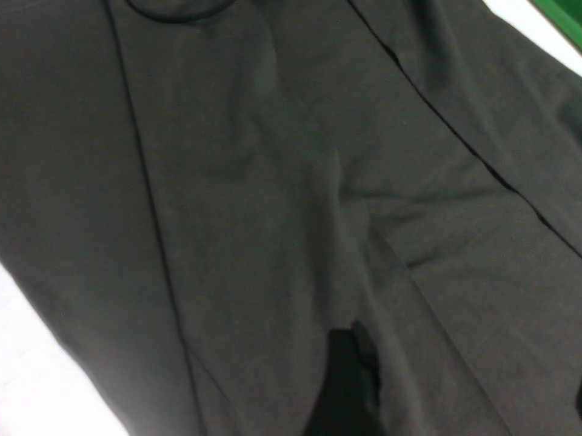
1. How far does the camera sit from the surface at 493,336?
15.8 in
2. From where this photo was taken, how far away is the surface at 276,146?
16.5 in
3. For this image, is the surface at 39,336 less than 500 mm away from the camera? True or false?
True
